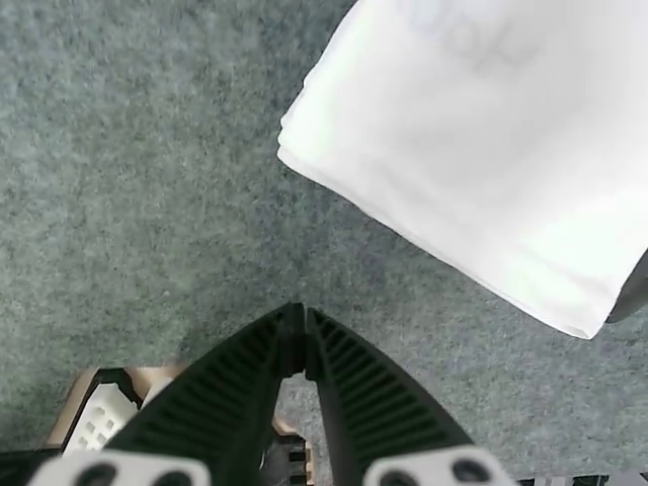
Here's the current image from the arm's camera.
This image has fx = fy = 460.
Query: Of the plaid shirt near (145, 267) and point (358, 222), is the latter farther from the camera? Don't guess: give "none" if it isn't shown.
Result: none
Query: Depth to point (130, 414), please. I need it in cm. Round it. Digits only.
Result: 25
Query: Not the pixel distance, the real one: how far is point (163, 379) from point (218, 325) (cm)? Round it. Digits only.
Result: 5
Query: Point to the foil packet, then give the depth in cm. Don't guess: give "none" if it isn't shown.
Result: none
